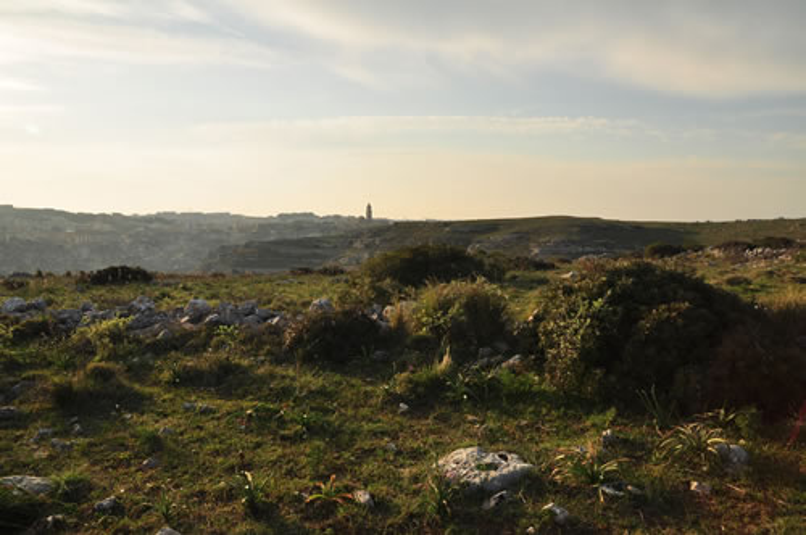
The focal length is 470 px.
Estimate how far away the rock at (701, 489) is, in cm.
433.8
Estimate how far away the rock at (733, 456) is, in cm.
468.4
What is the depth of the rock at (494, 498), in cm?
439.5
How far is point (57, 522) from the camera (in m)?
4.31
